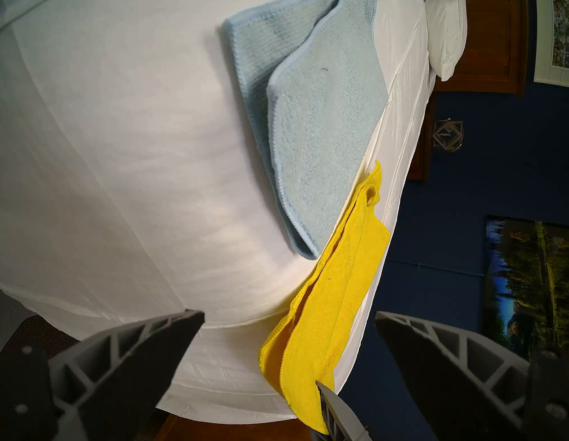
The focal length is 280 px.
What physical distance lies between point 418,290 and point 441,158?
1197 mm

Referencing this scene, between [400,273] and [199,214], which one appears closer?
[199,214]

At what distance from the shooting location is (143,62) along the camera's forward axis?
0.319 feet

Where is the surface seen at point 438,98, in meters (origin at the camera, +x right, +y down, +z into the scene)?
(1.102, -0.889, 1.875)

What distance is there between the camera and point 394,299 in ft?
4.594

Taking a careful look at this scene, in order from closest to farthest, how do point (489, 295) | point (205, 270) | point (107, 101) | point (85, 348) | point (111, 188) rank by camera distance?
point (85, 348)
point (107, 101)
point (111, 188)
point (205, 270)
point (489, 295)

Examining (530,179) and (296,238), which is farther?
(530,179)

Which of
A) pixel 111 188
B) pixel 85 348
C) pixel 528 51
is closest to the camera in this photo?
pixel 85 348

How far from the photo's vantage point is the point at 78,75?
90mm

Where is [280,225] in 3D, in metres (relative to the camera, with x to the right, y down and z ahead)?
(-0.002, 0.003, 0.185)

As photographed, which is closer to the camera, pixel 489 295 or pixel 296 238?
pixel 296 238

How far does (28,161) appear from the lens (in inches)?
4.34

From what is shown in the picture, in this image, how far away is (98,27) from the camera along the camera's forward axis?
8.3 centimetres

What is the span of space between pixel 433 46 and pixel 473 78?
829 mm

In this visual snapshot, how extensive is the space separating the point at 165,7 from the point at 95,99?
0.143 feet

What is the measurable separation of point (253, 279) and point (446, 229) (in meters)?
1.758

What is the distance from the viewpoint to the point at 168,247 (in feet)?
0.491

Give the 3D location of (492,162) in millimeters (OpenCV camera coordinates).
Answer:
(1516, -442, 1847)

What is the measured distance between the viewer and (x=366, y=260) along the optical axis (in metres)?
0.332

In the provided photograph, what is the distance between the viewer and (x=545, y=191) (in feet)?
5.070

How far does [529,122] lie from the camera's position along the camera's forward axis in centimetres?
160.8

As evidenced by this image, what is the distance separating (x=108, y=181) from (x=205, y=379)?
0.290 m

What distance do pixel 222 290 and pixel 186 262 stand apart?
0.035m
